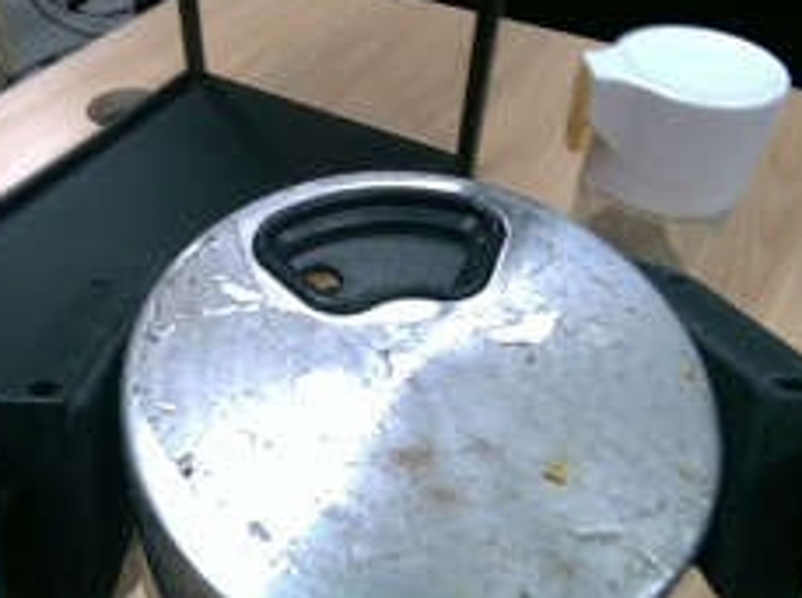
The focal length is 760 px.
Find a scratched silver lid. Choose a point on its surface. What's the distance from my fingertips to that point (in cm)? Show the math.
Where the fingertips would meet: pixel (366, 317), depth ≈ 11.4 cm
Scratched silver lid: pixel (422, 449), depth ≈ 6.9 cm
Ahead = object depth - fingertip depth = 6.9 - 11.4 = -4.5 cm
Right of the fingertips ≈ 0.1 cm
Down from the fingertips ≈ 0.9 cm
Straight-line distance = sqrt(ahead^2 + right^2 + down^2) = sqrt((-4.5)^2 + 0.1^2 + 0.9^2) = 4.6 cm
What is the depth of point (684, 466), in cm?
6.9
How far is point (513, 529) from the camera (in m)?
0.064
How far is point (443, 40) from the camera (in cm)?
61.5
